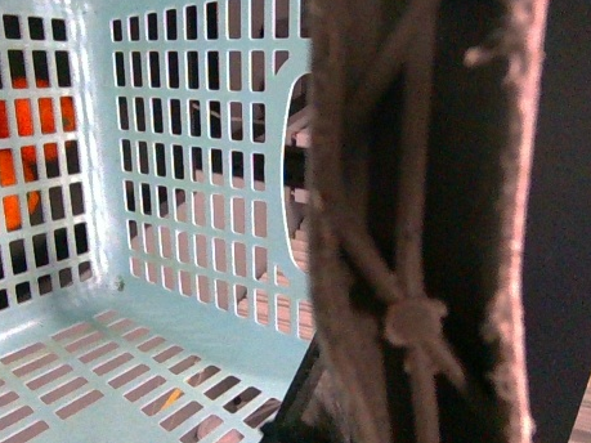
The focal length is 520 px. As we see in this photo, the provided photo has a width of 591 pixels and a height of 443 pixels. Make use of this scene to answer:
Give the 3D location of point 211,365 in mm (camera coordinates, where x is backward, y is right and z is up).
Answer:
(-317, -50, -87)

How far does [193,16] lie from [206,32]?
0.017 meters

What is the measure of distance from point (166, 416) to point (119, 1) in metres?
0.238

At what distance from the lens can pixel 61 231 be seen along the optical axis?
1.132 feet

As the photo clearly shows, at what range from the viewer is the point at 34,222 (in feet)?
1.074

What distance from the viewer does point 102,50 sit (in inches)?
12.81

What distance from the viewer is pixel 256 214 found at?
0.303 meters

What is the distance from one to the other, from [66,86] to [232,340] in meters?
0.195

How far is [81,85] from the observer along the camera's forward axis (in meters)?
0.332

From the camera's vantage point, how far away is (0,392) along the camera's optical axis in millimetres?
288

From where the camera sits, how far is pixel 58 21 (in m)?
0.314

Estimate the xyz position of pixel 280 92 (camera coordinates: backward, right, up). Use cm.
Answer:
(-26.9, -0.8, 6.8)

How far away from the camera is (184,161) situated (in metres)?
0.318

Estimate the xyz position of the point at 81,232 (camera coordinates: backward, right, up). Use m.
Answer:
(-0.357, -0.146, -0.007)

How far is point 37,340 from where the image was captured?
33.1 centimetres

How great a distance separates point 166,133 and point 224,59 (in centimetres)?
6.5

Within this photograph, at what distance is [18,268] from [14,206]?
0.131 feet

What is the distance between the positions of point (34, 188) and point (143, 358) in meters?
0.120
